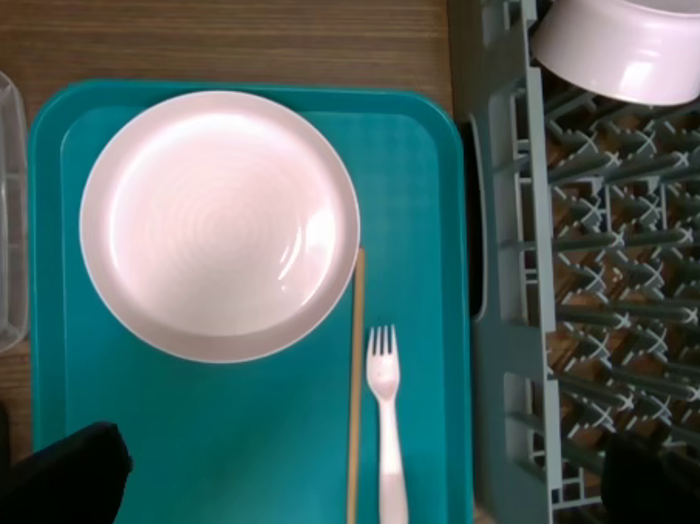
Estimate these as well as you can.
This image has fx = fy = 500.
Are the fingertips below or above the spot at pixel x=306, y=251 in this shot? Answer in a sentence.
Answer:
In the shot, the fingertips are below the spot at pixel x=306, y=251.
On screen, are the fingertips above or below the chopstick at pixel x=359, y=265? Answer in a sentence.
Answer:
The fingertips appear below the chopstick at pixel x=359, y=265 in the photo.
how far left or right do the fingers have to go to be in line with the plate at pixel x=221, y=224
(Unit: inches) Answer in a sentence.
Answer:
To be in line with the plate at pixel x=221, y=224, the fingertips should slide 4.1 inches left.
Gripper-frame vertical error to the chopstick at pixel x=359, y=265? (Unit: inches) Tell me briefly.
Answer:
You'd move 3.5 inches down.
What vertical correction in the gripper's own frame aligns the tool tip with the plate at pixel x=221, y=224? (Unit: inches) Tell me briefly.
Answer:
Shift 2.2 inches down.
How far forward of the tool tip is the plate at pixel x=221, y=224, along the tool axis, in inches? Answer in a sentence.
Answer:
The along-axis distance from the fingertips to the plate at pixel x=221, y=224 works out to 10.5 inches.
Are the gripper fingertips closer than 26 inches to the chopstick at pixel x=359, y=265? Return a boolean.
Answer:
True
